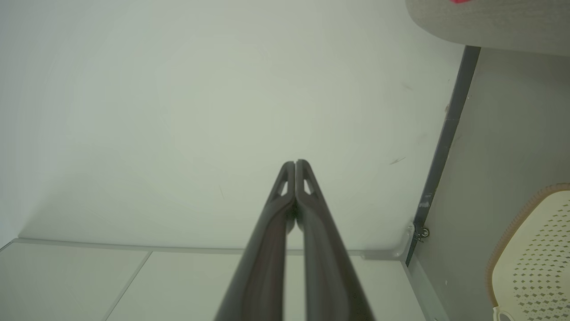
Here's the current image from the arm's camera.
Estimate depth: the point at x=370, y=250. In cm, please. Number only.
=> 103.1
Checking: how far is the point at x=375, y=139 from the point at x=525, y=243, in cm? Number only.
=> 46.1
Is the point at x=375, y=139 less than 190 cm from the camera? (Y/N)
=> Y.
